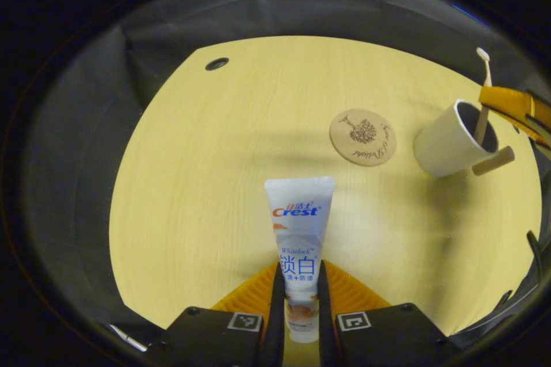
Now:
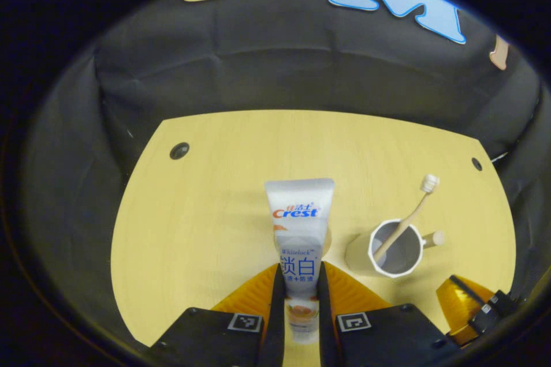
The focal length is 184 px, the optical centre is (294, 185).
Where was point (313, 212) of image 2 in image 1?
moved
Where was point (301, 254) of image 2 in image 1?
moved
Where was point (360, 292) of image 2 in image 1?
on the gripper
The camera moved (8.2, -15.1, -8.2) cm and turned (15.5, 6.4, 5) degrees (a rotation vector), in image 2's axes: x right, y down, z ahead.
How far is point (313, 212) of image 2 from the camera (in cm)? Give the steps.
In image 1: it moved, so can't triangulate
Estimated depth ~ 9.4 cm
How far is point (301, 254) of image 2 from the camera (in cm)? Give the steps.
In image 1: it moved, so can't triangulate
Estimated depth ~ 9.7 cm
